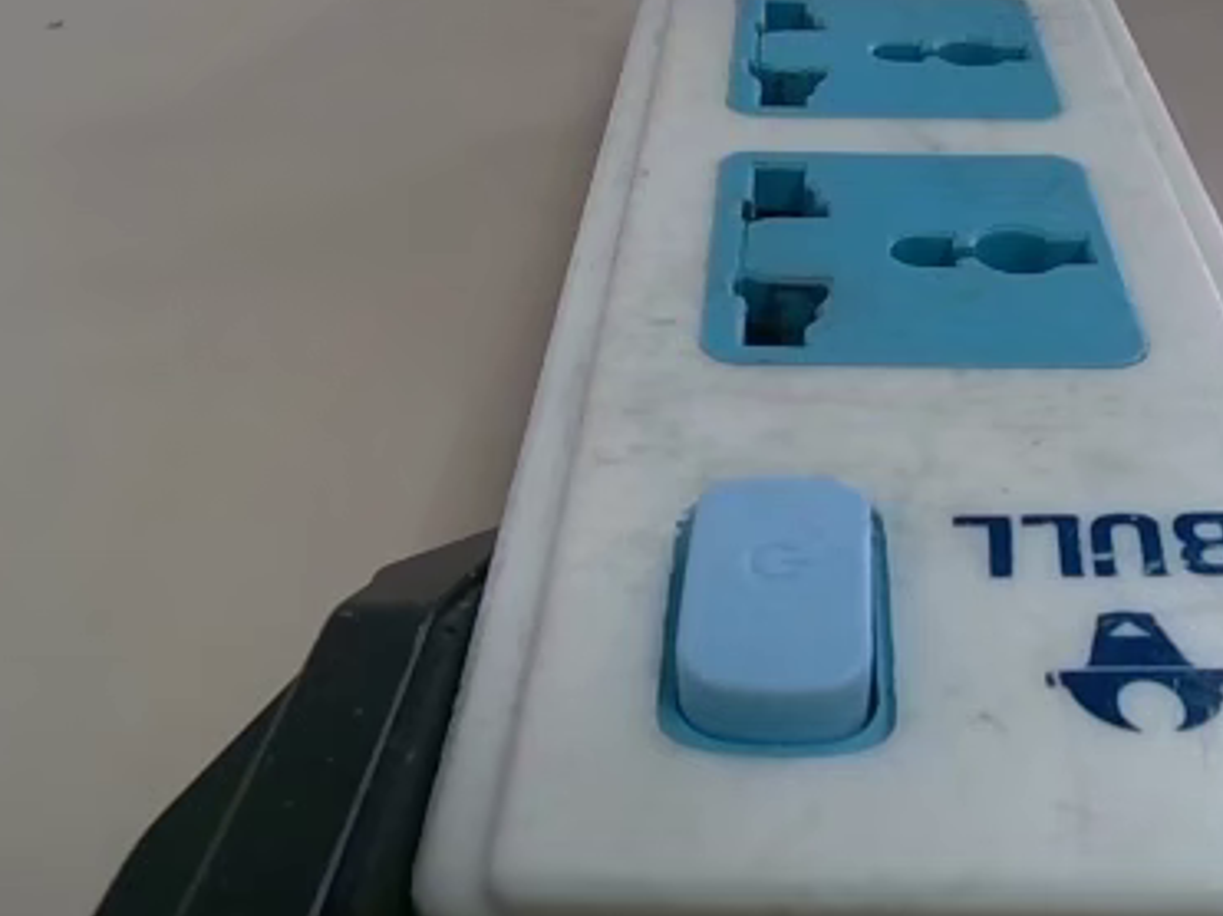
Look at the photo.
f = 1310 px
Operator: Horizontal direction for moving the switch seen at 776,634 to the small blue logo seen at 1129,650? (left/right)
A. right B. left
Robot: A.
Operator: Would the power strip seen at 931,492 have to shift to the right or to the left to be centred horizontally in the shot?
A. right B. left
Robot: B.
Operator: Is the switch seen at 776,634 too wide for a 1 inch grip?
A. Yes B. No
Robot: B.
